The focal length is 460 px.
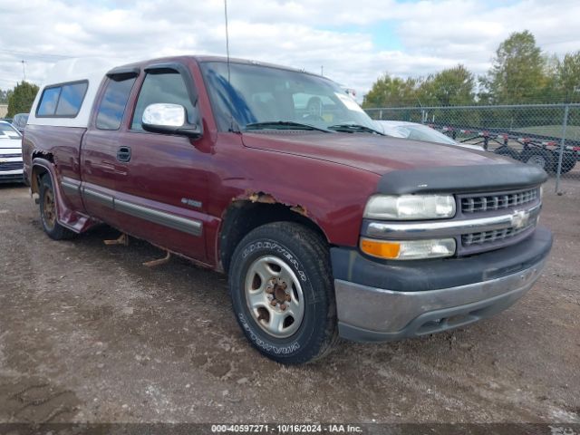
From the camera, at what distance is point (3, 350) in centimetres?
289

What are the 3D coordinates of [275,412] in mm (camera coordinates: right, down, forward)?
(-72, 1008, 2361)

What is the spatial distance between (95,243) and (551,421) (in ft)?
15.7

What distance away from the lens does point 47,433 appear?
217 centimetres

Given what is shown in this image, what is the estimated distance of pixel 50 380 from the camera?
8.48 feet

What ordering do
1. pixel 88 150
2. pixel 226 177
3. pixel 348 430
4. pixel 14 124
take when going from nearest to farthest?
pixel 348 430 → pixel 226 177 → pixel 88 150 → pixel 14 124

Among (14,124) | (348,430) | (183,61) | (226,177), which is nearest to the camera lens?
(348,430)

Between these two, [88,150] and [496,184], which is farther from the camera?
[88,150]

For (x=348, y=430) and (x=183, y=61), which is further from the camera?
(x=183, y=61)

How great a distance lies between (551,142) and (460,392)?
1245cm

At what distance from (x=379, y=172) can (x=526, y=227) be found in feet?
3.94

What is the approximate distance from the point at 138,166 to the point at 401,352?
2.40 meters

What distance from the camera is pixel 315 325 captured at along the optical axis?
2.49 metres

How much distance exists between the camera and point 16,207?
7.57m

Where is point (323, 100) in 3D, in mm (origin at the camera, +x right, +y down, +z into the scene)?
(275, -975, 3801)

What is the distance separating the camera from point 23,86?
4838 centimetres

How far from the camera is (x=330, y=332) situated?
98.4 inches

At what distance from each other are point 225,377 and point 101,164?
238 centimetres

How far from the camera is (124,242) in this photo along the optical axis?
4691 mm

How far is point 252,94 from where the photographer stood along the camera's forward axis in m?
3.32

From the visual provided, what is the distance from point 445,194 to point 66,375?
2.33 meters

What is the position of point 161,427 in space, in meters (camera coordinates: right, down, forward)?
(-0.63, 1.02, 2.23)

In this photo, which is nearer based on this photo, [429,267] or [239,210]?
[429,267]
